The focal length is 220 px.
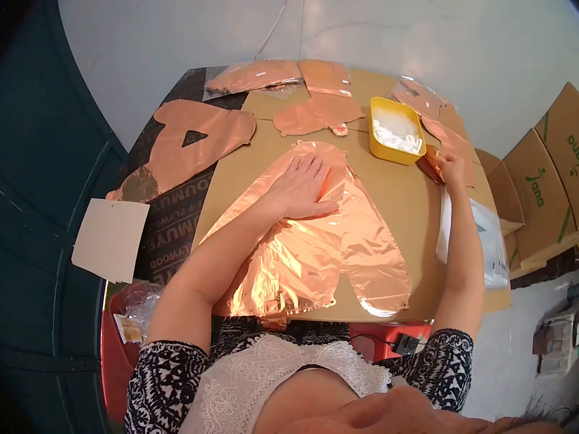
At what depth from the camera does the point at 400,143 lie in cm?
43.9

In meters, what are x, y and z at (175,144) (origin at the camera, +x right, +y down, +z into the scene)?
(-0.304, -0.190, 0.508)

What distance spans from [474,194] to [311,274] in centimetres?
50.3

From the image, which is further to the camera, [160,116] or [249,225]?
[160,116]

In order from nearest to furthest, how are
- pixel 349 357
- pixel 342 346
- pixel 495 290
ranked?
pixel 349 357 < pixel 342 346 < pixel 495 290

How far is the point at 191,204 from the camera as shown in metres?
0.436

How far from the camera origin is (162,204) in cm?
43.5

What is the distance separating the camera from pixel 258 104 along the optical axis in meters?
0.551

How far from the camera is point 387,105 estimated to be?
0.489 meters

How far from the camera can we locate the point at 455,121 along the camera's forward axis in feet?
1.827

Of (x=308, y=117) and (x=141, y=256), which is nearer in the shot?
(x=141, y=256)

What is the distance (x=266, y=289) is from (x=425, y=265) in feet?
1.018

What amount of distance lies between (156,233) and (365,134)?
55.0 centimetres

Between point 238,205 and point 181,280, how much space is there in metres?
0.193

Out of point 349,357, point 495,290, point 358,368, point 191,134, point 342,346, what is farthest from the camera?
point 191,134

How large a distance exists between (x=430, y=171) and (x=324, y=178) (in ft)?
0.911

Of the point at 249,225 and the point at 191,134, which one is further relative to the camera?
the point at 191,134

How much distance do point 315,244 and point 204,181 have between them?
272 mm

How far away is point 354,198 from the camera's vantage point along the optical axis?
0.436m

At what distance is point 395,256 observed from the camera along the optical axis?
381 mm

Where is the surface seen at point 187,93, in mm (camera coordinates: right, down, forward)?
(-349, -412, 604)

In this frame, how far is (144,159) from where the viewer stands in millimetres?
486

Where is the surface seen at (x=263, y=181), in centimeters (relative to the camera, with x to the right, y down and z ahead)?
(-5.2, -7.1, 44.5)
